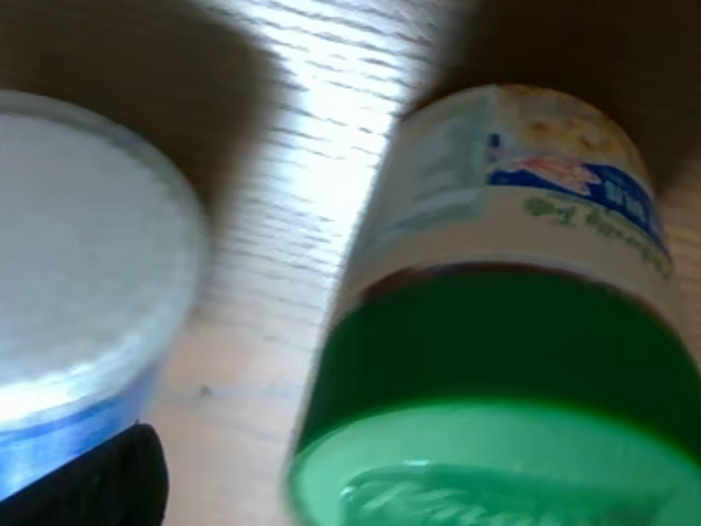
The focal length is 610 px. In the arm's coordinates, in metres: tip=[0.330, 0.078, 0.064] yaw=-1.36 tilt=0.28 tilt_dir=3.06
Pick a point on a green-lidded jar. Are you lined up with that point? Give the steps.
Green-lidded jar: pixel (504, 468)
Where the gripper would land: (432, 474)
Error right in the picture: about 0.010 m
Error up in the picture: about 0.014 m
Picture right, in the arm's axes = (cos(yaw), sin(yaw)) = (cos(-1.36), sin(-1.36)) = (0.209, -0.978)
Picture up, in the arm's axes = (-sin(yaw), cos(yaw)) = (0.978, 0.209)
Move = error right * picture right + error up * picture up = 0.010 * (0.209, -0.978) + 0.014 * (0.978, 0.209) = (0.016, -0.007) m
Target = tip + move = (0.330, 0.078) + (0.016, -0.007) = (0.346, 0.071) m
Length of the move = sqrt(0.016^2 + (-0.007)^2) = 0.017 m
Lined up (within 0.02 m)? 0.017 < 0.02, so yes
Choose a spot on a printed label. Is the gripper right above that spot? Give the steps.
Printed label: pixel (512, 186)
Where the gripper would land: (432, 474)
Error right in the picture: about 0.011 m
Error up in the picture: about 0.030 m
Picture right, in the arm's axes = (cos(yaw), sin(yaw)) = (cos(-1.36), sin(-1.36)) = (0.209, -0.978)
Picture up, in the arm's axes = (-sin(yaw), cos(yaw)) = (0.978, 0.209)
Move = error right * picture right + error up * picture up = 0.011 * (0.209, -0.978) + 0.030 * (0.978, 0.209) = (0.032, -0.004) m
Target = tip + move = (0.330, 0.078) + (0.032, -0.004) = (0.362, 0.074) m
Length of the move = sqrt(0.032^2 + (-0.004)^2) = 0.032 m
Lined up (within 0.02 m)? 0.032 >= 0.02, so no
